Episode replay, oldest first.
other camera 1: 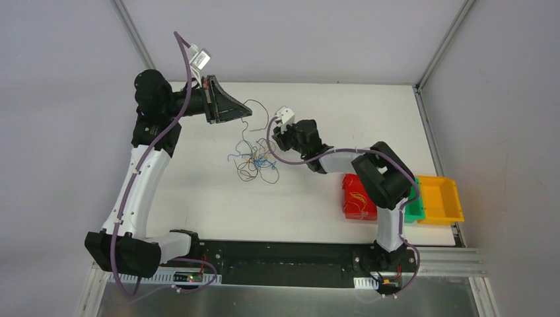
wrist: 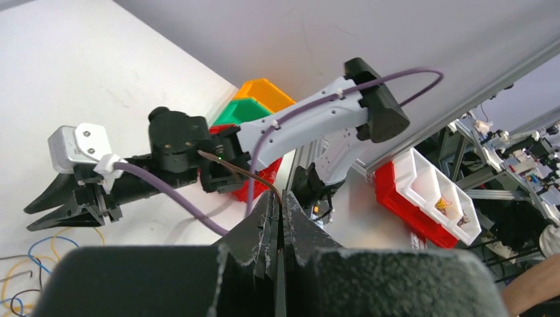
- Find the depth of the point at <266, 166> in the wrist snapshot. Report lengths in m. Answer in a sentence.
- From where the picture was taken, the point at <266, 166> in the wrist snapshot is about 0.418 meters away.
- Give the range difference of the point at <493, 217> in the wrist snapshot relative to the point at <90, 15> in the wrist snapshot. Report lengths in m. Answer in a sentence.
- Seen from the camera, the point at <493, 217> in the wrist snapshot lies further off than the point at <90, 15> in the wrist snapshot by about 2.208 meters.
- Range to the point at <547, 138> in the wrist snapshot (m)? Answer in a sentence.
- Measured from the camera, the point at <547, 138> in the wrist snapshot is 2.368 meters away.
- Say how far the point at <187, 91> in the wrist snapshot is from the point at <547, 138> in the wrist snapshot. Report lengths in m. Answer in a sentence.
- The distance separating the point at <187, 91> in the wrist snapshot and the point at <547, 138> in the wrist snapshot is roughly 2.949 meters.
